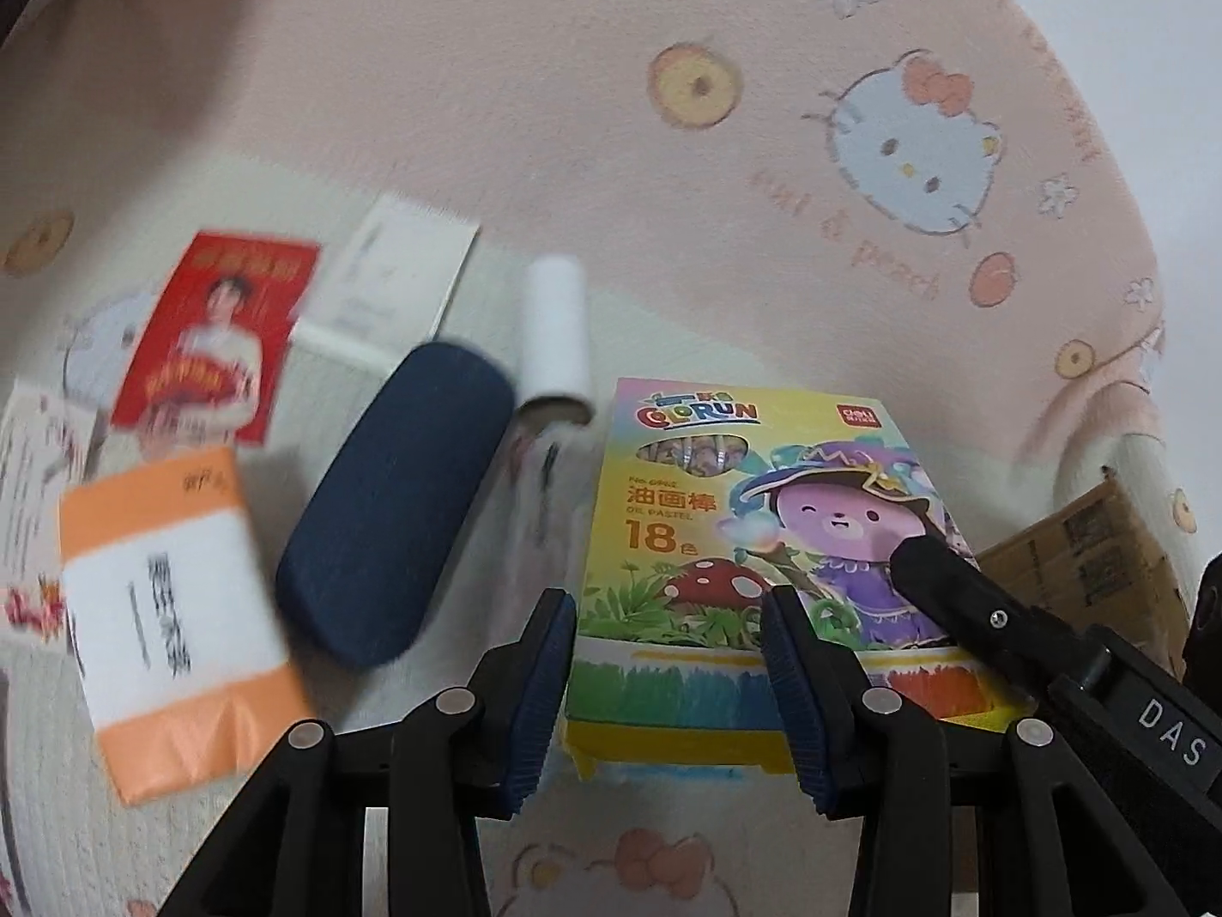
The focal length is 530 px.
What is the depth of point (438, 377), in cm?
22.0
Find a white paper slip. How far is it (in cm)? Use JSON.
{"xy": [396, 263], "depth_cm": 25.6}
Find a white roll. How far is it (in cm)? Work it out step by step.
Pixel: (559, 332)
Endpoints: (521, 335), (588, 335)
Size in pixels = 588 - 521 = 67 px
Physical size ~ 3.6 cm
Distance = focal length * physical size / size in pixels = 530 * 3.6 / 67 = 28.5 cm
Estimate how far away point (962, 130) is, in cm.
33.7
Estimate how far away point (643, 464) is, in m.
0.178
